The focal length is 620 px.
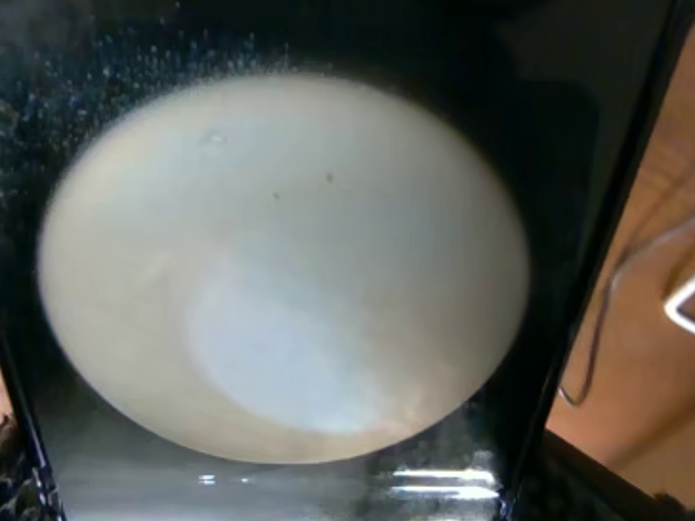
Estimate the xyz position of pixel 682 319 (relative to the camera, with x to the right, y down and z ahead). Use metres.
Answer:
(0.299, 0.053, 0.586)

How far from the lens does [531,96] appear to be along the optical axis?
0.067 m

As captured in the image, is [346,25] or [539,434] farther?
[539,434]

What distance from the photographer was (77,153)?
6.6cm

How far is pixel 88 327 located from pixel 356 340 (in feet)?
0.113

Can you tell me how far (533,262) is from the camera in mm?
77

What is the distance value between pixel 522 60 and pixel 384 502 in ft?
0.229

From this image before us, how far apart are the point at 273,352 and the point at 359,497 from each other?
3.3cm

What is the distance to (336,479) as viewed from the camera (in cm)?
9.6

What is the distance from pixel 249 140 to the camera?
67mm

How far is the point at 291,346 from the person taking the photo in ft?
0.265

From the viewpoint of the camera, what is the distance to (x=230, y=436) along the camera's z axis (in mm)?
88

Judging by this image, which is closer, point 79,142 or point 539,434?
point 79,142

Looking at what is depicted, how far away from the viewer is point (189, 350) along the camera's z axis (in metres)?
0.080

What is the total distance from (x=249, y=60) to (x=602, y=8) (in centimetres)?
3.5

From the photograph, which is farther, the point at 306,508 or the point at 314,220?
the point at 306,508

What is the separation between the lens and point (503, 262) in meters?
0.077

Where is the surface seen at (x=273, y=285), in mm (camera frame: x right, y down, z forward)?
(-9, 3, 76)

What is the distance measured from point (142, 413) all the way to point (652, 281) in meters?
0.511

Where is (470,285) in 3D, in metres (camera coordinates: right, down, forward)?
(0.015, 0.003, 0.078)
